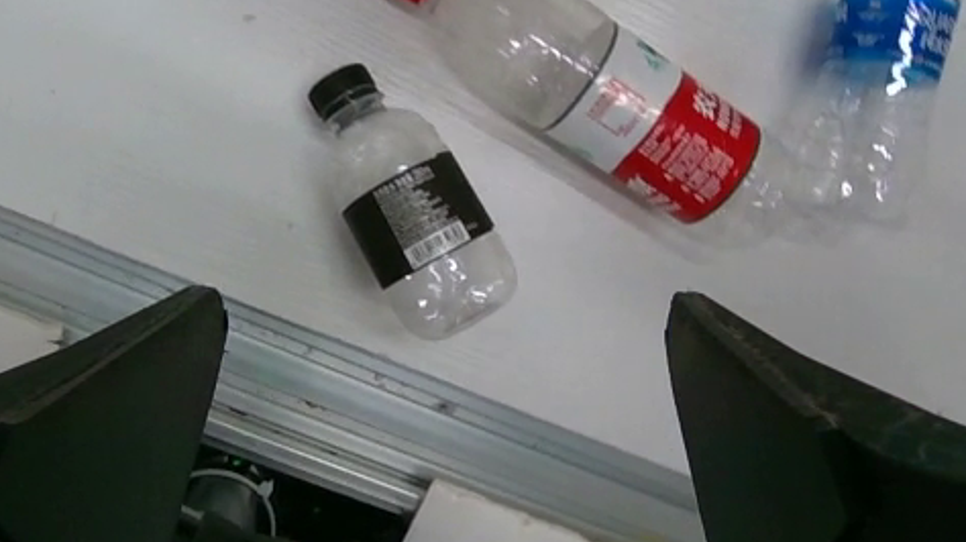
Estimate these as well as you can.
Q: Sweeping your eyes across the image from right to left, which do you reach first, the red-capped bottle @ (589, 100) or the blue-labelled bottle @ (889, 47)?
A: the blue-labelled bottle
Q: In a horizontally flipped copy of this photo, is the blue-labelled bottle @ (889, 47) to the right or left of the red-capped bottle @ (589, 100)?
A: left
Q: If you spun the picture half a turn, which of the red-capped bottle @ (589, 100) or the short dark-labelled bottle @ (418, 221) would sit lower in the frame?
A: the red-capped bottle
